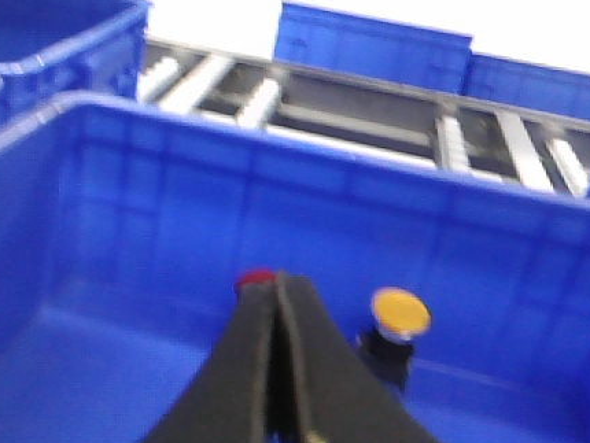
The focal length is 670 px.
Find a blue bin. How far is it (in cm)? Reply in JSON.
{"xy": [314, 37], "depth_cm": 110.7}
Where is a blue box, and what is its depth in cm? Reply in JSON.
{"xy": [52, 34], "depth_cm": 76.4}
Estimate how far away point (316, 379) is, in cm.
8.2
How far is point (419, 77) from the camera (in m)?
1.090
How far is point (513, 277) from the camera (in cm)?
44.6
